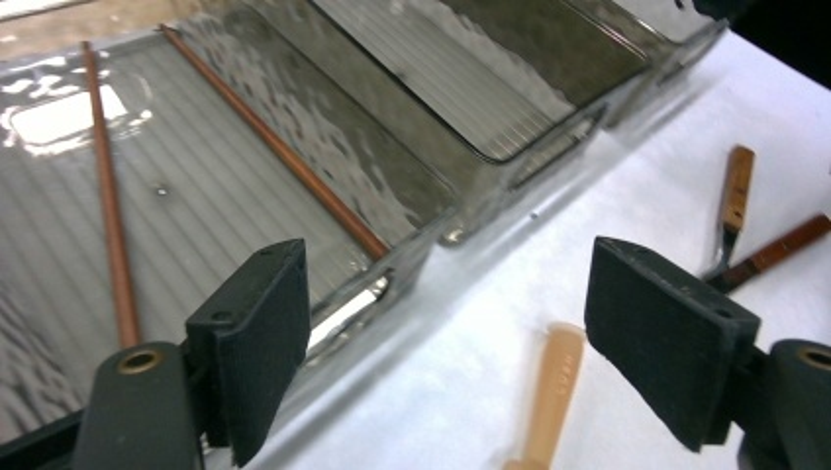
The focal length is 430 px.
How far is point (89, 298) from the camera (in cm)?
19.3
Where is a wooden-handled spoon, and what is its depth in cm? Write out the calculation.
Pixel: (549, 390)
Edges: (534, 396), (568, 406)
Apparent size = sqrt((568 - 534)**2 + (406 - 396)**2) = 35 px
Physical size ~ 1.6 cm
Distance from the camera = focal length * physical size / apparent size = 430 * 1.6 / 35 = 19.7 cm
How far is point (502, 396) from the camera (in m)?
0.207
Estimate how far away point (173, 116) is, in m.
0.258
